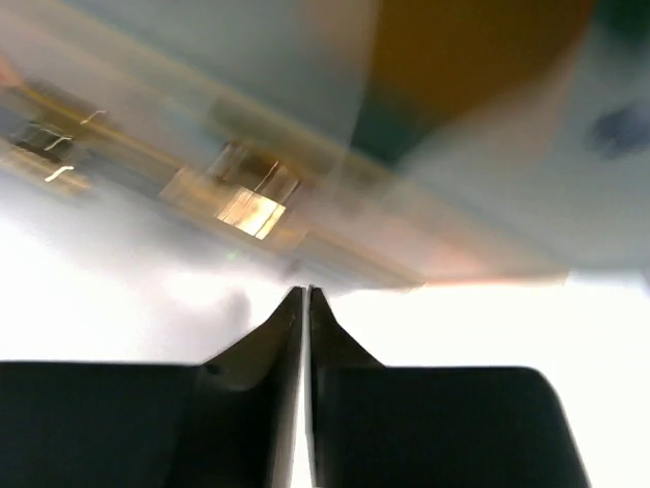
**how far away is pixel <599, 300> from the camera in this shot
Say it as you would aloud.**
Three hundred four millimetres.

**Which of pixel <216, 386> or pixel <401, 359> is the shorter distance from the camera?**
Pixel <216, 386>.

**depth of pixel <106, 302>
Say it as you would aloud.**
Two hundred nine millimetres.

**In this picture, how far from the camera is pixel <616, 388>? Say it as you would aloud.**
Two hundred ninety-seven millimetres.

**Camera distance of pixel <53, 353>? Say it as you would aloud.**
One hundred ninety-nine millimetres.

